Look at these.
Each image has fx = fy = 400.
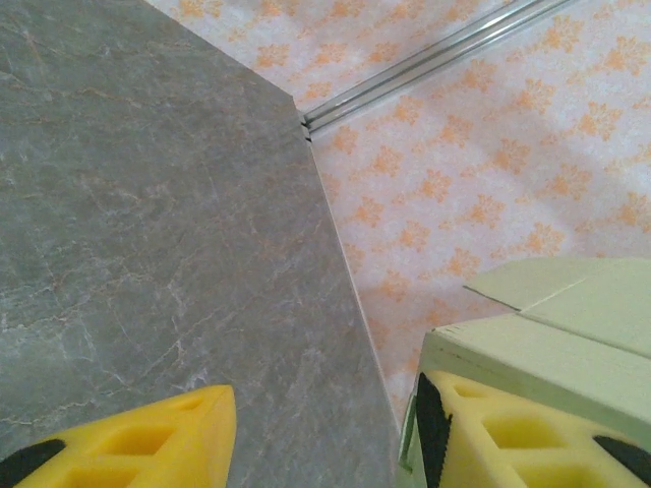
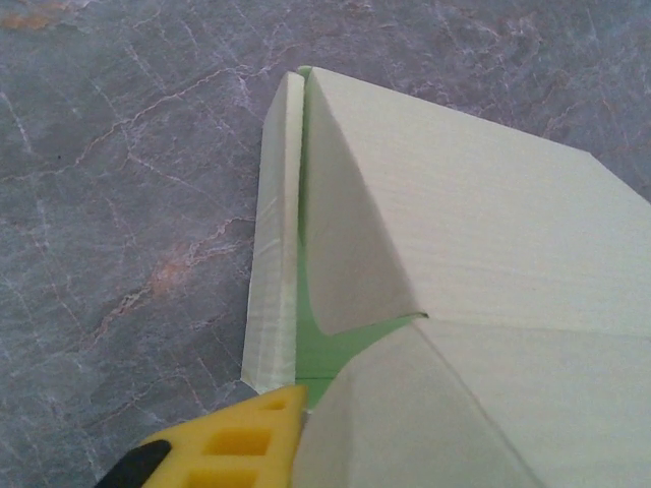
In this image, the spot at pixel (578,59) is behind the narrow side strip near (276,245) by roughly fourteen centimetres.
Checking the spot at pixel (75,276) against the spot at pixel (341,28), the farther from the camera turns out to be the spot at pixel (341,28).
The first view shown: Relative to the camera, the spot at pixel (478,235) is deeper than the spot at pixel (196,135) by twenty-three centimetres.
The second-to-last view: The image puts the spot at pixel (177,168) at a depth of thirty-six centimetres.
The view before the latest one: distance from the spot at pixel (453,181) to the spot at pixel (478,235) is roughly ten centimetres
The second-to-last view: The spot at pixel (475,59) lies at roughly sixty-four centimetres from the camera.
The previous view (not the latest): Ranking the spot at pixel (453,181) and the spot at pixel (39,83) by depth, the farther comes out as the spot at pixel (453,181).
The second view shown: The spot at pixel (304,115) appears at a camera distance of thirteen centimetres.
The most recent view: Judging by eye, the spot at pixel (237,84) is sixteen centimetres from the camera.
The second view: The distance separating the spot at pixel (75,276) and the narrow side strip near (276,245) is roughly seven centimetres.
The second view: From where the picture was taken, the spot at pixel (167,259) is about fourteen centimetres away.
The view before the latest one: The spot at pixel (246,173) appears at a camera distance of forty-seven centimetres.
